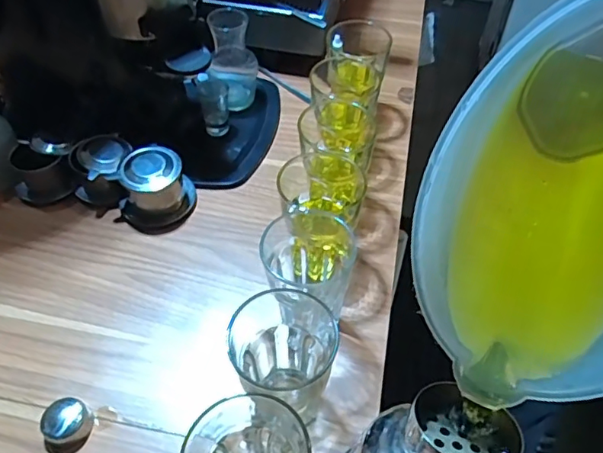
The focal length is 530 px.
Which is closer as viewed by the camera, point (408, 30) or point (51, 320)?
point (51, 320)

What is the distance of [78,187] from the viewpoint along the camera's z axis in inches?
26.71

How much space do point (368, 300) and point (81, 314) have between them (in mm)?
311

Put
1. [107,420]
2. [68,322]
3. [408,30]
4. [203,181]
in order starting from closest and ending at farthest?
1. [107,420]
2. [68,322]
3. [203,181]
4. [408,30]

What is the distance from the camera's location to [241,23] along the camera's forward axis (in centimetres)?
72.7

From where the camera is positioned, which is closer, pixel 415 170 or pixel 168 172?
pixel 168 172

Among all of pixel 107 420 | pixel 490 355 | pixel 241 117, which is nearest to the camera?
pixel 490 355

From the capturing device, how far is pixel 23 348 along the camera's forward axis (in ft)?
1.807

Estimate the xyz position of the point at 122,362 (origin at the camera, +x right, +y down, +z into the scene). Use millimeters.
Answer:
(-181, 138, 542)

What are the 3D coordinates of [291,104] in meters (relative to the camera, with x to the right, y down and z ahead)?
(-0.015, -0.187, 0.812)

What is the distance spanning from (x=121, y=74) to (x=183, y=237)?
24.1cm

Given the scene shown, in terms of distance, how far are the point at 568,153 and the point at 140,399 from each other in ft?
1.423

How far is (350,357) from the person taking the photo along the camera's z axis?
0.545m

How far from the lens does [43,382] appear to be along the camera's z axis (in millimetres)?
528

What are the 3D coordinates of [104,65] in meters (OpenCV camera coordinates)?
(-0.256, -0.210, 0.695)

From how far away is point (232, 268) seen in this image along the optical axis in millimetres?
613

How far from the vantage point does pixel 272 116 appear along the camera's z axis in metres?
0.798

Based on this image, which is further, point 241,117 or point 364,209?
point 241,117

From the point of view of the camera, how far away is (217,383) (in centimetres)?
52.5

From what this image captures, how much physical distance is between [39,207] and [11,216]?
34mm

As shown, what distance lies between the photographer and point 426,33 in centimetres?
106.3

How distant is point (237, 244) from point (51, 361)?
229 mm

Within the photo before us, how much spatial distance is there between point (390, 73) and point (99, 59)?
44.4 centimetres
